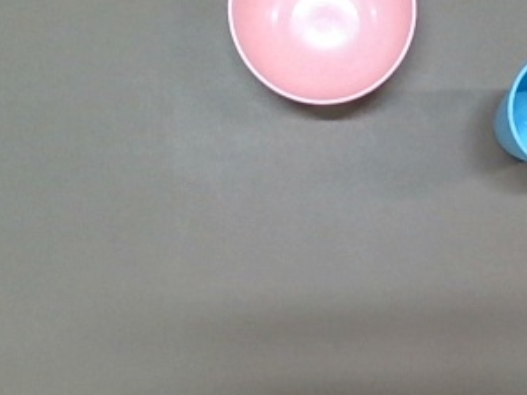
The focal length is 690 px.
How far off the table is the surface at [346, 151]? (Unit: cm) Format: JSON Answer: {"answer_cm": 0.0}
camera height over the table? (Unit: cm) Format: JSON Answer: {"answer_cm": 55.6}
